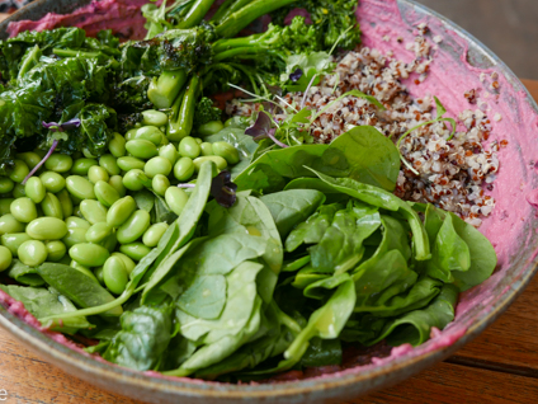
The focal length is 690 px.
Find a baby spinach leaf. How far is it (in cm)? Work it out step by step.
Pixel: (371, 200)
Opposite edges: (311, 170), (426, 235)
Size in pixels = sqrt((426 - 311)^2 + (235 - 170)^2) = 132 px
Real size: about 5.0 cm
Depth = focal length * real size / size in pixels = 690 * 5.0 / 132 = 26.1 cm
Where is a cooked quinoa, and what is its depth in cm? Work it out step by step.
Pixel: (402, 112)
Opposite edges: (230, 102), (494, 181)
Size in pixels = sqrt((494 - 230)^2 + (181 - 102)^2) = 276 px
Real size: about 12.3 cm
Depth = focal length * real size / size in pixels = 690 * 12.3 / 276 = 30.8 cm
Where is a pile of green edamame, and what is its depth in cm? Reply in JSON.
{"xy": [91, 201], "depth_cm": 27.9}
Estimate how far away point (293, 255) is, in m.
0.25
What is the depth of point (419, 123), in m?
0.31
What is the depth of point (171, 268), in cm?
24.1
